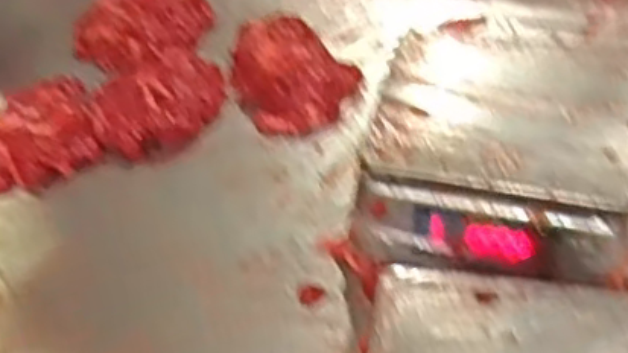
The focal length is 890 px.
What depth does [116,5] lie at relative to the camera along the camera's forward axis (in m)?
1.025

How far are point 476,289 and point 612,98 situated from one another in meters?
0.265

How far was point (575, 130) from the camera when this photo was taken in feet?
2.448

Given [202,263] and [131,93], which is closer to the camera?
[202,263]

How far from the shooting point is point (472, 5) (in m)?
1.051

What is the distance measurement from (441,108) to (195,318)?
28.4 cm

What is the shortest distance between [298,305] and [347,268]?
5.6cm

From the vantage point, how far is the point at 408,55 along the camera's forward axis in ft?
2.667

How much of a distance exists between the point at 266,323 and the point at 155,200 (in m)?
0.185

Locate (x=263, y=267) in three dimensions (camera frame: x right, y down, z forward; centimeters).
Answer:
(-4.6, 8.2, 80.5)

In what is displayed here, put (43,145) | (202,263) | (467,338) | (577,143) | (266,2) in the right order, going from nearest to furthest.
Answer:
(467,338) → (577,143) → (202,263) → (43,145) → (266,2)

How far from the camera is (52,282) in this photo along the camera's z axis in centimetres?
81.7

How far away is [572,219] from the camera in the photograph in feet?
2.343

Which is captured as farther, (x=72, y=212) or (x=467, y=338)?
(x=72, y=212)

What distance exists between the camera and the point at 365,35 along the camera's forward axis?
99.3 cm

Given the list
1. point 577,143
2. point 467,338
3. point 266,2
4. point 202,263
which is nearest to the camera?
point 467,338

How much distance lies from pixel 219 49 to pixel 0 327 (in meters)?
0.389

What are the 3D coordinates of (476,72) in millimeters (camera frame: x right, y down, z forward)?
(149, -96, 818)

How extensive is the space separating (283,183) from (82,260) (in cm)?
20.6

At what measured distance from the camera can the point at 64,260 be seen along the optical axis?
83.0cm

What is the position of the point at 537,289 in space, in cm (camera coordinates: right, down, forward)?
(14.8, 7.5, 59.6)

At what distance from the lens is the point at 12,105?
3.063 feet

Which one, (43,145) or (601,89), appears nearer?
(601,89)
